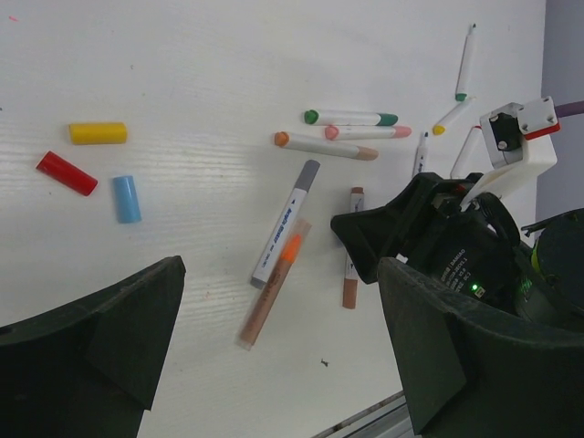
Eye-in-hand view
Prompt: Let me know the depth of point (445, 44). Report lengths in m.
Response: Around 0.45 m.

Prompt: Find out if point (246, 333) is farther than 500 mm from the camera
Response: No.

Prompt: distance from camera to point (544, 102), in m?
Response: Around 0.21 m.

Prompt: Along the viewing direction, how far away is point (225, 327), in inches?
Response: Around 11 in.

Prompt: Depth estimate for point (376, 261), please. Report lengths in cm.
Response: Around 29 cm.

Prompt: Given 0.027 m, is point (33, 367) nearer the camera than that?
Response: No.

